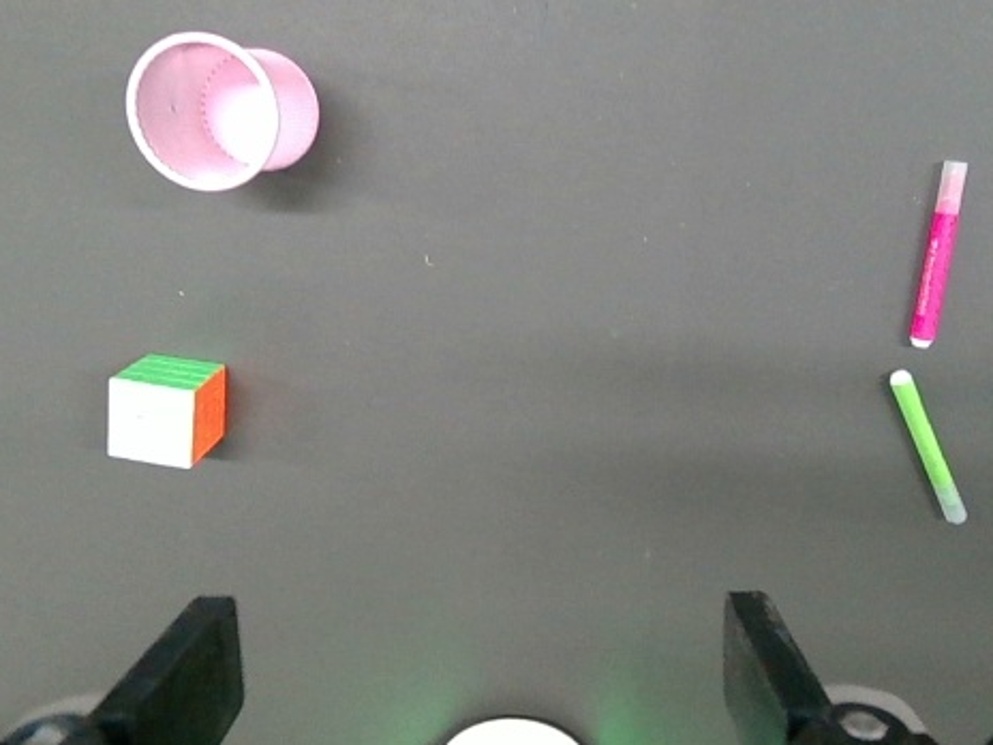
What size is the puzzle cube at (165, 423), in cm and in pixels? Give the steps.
True size ~ 8.3 cm
Endpoints: (162, 464), (171, 355)
Apparent size = sqrt((171 - 162)**2 + (464 - 355)**2) = 109 px
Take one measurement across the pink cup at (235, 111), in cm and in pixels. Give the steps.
True size ~ 12.0 cm
Endpoints: (127, 111), (317, 111)
Apparent size = 317 - 127 = 190 px
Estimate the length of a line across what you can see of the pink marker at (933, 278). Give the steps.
True size ~ 13.3 cm
Endpoints: (920, 348), (957, 161)
Apparent size = sqrt((957 - 920)**2 + (348 - 161)**2) = 191 px
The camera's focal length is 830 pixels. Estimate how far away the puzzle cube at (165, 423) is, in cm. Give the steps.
Depth = focal length * true size / apparent size = 830 * 8.3 / 109 = 63.2 cm
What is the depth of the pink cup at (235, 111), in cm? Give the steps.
Depth = focal length * true size / apparent size = 830 * 12.0 / 190 = 52.4 cm
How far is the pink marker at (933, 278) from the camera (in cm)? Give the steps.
Depth = focal length * true size / apparent size = 830 * 13.3 / 191 = 57.8 cm
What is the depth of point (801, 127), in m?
0.567
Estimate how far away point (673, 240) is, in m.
0.591
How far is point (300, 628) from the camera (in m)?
0.690
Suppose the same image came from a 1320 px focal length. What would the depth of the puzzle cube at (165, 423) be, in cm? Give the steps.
Depth = focal length * true size / apparent size = 1320 * 8.3 / 109 = 100.5 cm
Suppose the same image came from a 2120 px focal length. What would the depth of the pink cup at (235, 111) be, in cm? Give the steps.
Depth = focal length * true size / apparent size = 2120 * 12.0 / 190 = 133.9 cm
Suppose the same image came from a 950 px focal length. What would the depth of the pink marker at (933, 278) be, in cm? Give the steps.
Depth = focal length * true size / apparent size = 950 * 13.3 / 191 = 66.2 cm
